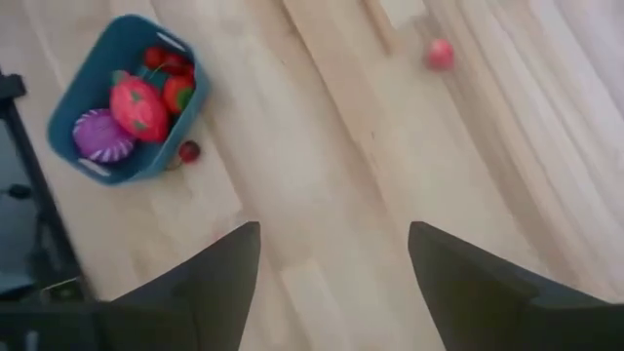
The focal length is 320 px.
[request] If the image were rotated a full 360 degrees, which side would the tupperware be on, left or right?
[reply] Left.
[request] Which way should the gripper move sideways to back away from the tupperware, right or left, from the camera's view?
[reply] Right.
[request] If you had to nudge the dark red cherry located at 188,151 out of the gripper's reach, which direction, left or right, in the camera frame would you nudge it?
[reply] Left.
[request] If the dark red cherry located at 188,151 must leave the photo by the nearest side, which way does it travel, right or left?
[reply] Left.
